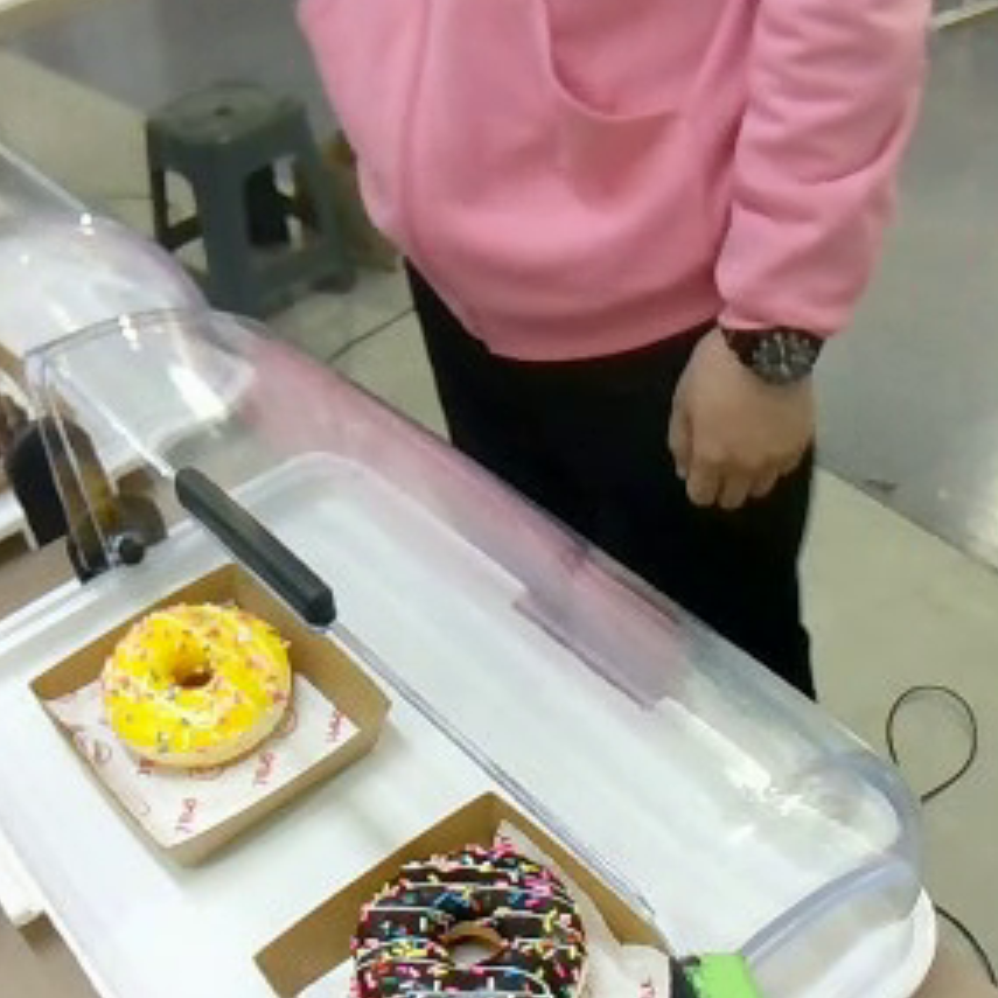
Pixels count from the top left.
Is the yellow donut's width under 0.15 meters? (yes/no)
yes

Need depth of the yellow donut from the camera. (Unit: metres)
Depth: 0.631 meters.

